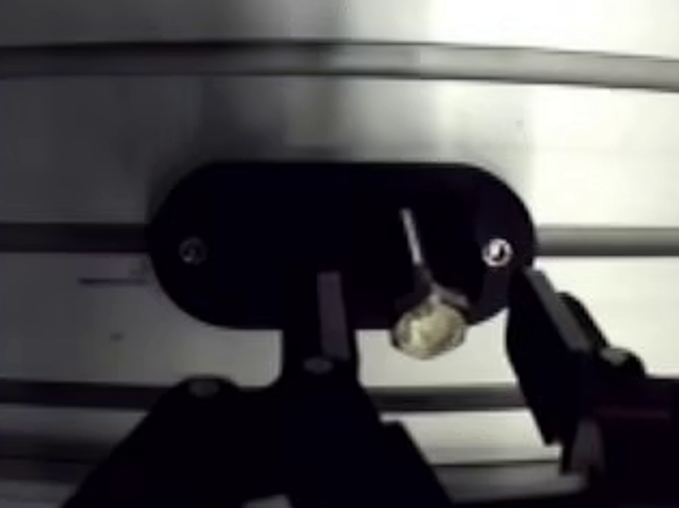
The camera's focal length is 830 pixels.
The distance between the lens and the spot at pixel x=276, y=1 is 8 in.
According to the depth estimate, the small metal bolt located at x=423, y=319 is 7 in from the camera.
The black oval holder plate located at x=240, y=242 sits 9 in from the camera.
